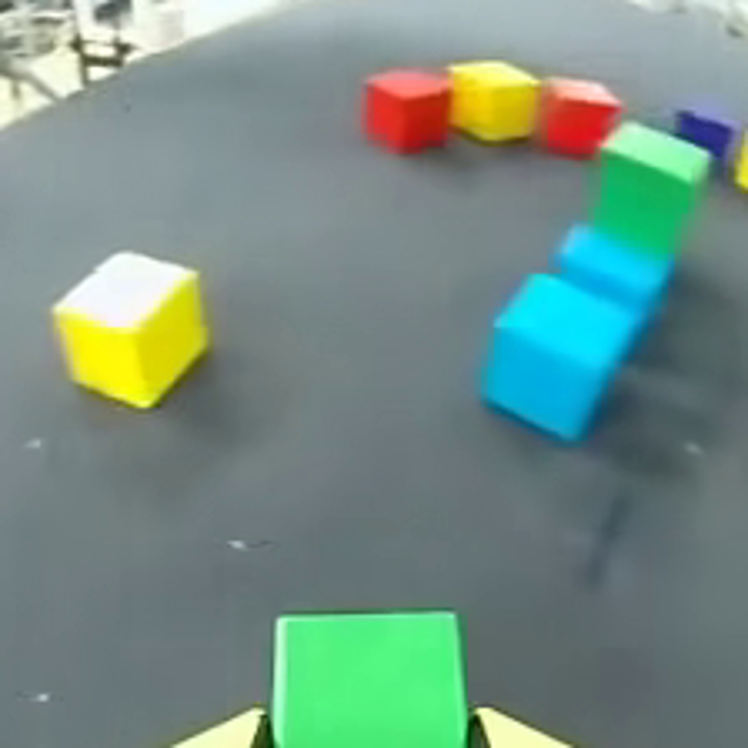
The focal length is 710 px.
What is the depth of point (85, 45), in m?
1.363
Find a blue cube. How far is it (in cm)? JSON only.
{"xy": [562, 338], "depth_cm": 17.8}
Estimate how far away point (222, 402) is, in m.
0.199
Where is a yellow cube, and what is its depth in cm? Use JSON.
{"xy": [131, 328], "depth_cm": 17.4}
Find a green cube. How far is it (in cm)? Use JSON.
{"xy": [368, 706], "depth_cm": 10.1}
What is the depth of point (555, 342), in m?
0.178
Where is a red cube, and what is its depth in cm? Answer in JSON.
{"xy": [409, 101], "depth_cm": 28.0}
